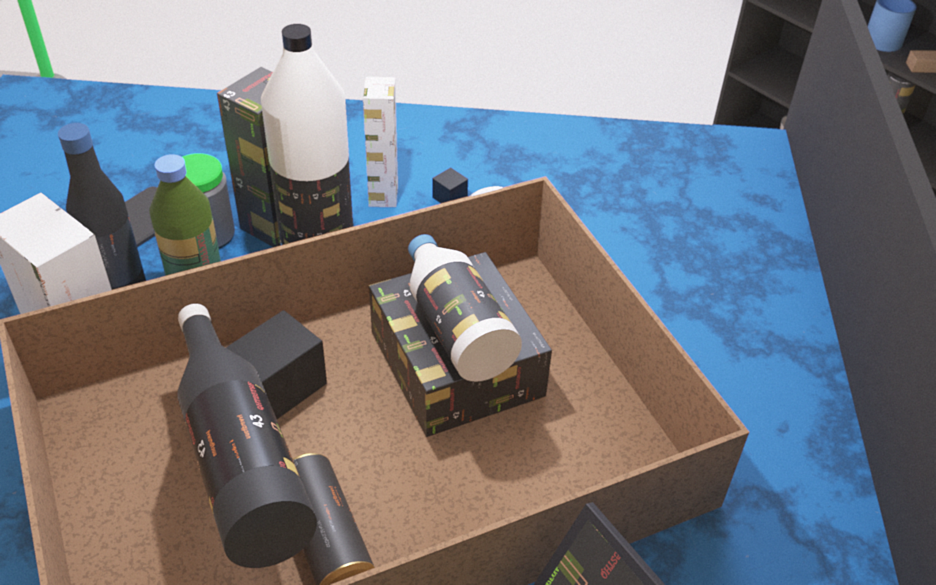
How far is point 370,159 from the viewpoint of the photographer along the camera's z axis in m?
1.240

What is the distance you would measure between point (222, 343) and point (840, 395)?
682 millimetres

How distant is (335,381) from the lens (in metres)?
1.082

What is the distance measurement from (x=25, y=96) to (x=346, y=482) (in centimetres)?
83.7

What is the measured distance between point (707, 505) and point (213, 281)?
0.550 metres

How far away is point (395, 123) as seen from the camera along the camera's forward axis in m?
1.232

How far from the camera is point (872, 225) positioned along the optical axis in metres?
1.069

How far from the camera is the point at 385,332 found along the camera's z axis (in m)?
1.069

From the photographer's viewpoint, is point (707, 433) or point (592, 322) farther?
point (592, 322)

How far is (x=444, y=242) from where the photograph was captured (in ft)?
3.783

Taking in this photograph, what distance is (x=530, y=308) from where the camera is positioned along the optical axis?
1168 mm

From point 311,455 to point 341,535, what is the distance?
93mm

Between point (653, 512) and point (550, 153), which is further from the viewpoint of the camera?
point (550, 153)

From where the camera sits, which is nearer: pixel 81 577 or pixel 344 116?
pixel 81 577

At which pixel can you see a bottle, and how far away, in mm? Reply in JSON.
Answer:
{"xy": [100, 208], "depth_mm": 1049}

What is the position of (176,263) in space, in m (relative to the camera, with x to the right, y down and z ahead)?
(-0.318, -0.032, 1.092)

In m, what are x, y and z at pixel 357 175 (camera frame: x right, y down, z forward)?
(-0.149, -0.157, 1.341)

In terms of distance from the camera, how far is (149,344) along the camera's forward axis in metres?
1.067
